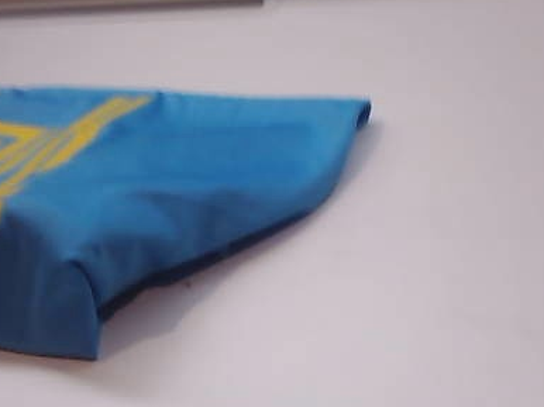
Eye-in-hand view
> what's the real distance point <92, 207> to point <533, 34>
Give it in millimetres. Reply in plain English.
That's roughly 347 millimeters.
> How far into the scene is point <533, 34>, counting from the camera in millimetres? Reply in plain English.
About 479 millimeters.
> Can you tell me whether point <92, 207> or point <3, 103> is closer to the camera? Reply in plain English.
Point <92, 207> is closest.
